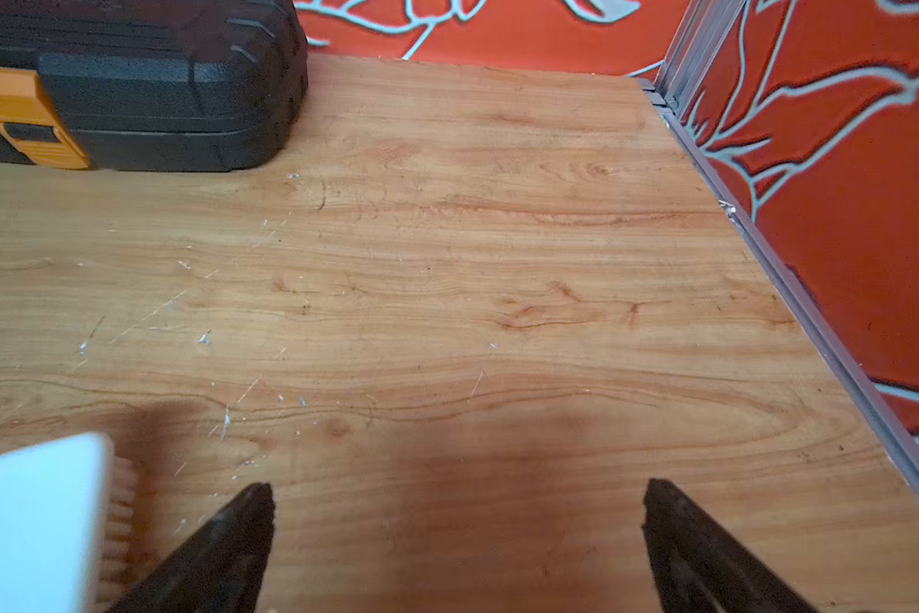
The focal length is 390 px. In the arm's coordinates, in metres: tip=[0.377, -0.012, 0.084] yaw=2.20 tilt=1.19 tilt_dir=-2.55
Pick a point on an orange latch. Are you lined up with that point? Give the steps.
Orange latch: at (11, 100)
Spot straight below the gripper: (445, 557)
Offset right in the image ~ -0.243 m
Offset up in the image ~ 0.182 m
Image right, in the arm's axes = (cos(yaw), sin(yaw)) = (cos(2.20), sin(2.20)) = (-0.589, 0.808)
Image up, in the arm's axes = (-sin(yaw), cos(yaw)) = (-0.808, -0.589)
Move = offset right * image right + offset up * image up = -0.243 * (-0.589, 0.808) + 0.182 * (-0.808, -0.589) = (-0.004, -0.304) m
New position = tip + move = (0.377, -0.012) + (-0.004, -0.304) = (0.373, -0.316) m
Length of the move = sqrt((-0.004)**2 + (-0.304)**2) = 0.304 m
Lined up (within 0.02 m)? 0.304 >= 0.02, so no
